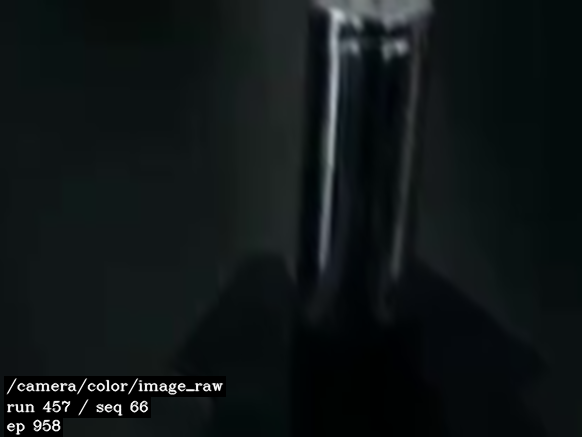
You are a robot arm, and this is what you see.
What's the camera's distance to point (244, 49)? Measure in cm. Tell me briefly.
The distance from the camera to point (244, 49) is 48.0 cm.

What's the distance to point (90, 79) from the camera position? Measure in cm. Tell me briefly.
Point (90, 79) sits 49.4 cm from the camera.

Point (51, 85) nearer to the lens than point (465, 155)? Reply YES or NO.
NO

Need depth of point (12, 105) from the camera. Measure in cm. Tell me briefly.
The camera depth at point (12, 105) is 49.9 cm.

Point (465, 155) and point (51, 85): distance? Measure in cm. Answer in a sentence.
The segment joining point (465, 155) and point (51, 85) has a length of 23.0 cm.

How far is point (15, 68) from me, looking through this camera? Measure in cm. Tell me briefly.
Point (15, 68) is at a depth of 50.9 cm.

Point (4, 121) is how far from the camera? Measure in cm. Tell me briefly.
The range from the camera to point (4, 121) is 49.6 cm.

